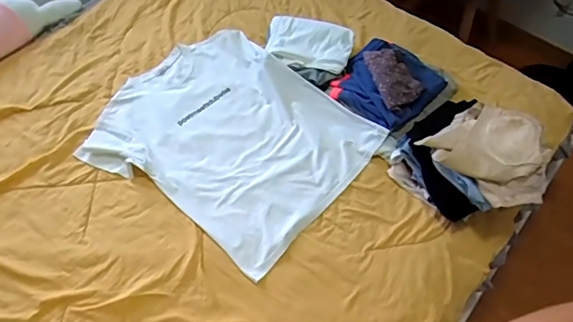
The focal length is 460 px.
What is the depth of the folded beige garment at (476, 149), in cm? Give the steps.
Endpoints: (443, 128), (541, 202)
Physical size ≈ 28.8 cm
Size in pixels = √((541 - 443)² + (202 - 128)²) = 123 px
Depth = focal length × physical size / size in pixels = 460 × 28.8 / 123 = 107.7 cm
